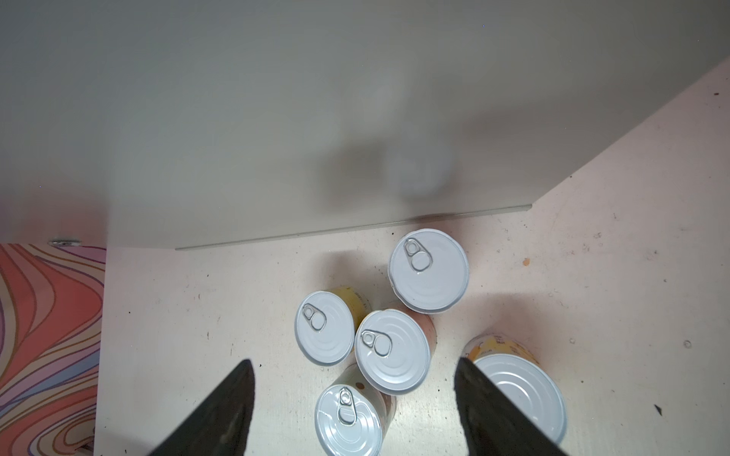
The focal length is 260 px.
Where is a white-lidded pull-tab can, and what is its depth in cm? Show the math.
Pixel: (333, 311)
Edges: (297, 308), (354, 335)
Span in pixels = √((354 − 297)² + (335 − 308)²) = 63 px
True span ≈ 7.3 cm
Depth = focal length × true span / span in pixels = 260 × 7.3 / 63 = 30.1 cm
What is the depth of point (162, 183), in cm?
13.0
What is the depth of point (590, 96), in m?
0.08
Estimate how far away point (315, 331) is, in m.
0.28
